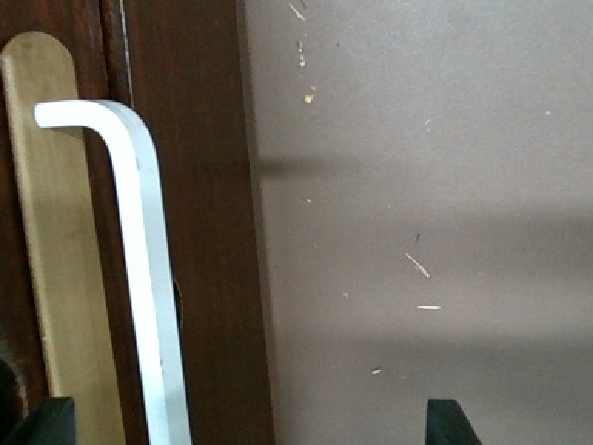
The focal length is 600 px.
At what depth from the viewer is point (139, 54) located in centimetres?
21.3

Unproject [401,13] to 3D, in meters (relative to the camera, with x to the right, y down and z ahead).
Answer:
(0.050, -0.100, 0.280)

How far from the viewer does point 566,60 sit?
263 millimetres

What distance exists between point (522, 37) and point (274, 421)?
0.245 metres

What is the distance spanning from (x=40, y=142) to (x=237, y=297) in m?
0.153

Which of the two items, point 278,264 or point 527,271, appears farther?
point 278,264

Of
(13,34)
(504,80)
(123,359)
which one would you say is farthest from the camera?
(504,80)

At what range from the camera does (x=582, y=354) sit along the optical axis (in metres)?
0.290

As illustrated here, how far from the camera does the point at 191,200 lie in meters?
0.253

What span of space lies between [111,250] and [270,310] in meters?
0.150

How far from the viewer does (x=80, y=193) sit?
185 mm

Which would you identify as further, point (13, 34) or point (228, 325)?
point (228, 325)

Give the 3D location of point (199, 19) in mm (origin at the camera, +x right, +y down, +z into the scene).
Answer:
(-43, -90, 259)

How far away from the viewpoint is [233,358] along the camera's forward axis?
296mm

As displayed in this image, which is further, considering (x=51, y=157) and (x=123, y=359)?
(x=123, y=359)

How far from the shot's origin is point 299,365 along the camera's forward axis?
33.9 centimetres

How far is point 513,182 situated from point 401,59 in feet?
0.260

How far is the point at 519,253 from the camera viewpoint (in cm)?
28.9

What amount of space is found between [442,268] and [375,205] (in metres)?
0.046

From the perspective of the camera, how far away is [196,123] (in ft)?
0.839

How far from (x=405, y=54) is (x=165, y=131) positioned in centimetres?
12.5

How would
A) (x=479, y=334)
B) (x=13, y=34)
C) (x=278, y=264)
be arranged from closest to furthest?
1. (x=13, y=34)
2. (x=479, y=334)
3. (x=278, y=264)

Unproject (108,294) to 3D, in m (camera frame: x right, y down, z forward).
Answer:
(-0.062, 0.024, 0.198)
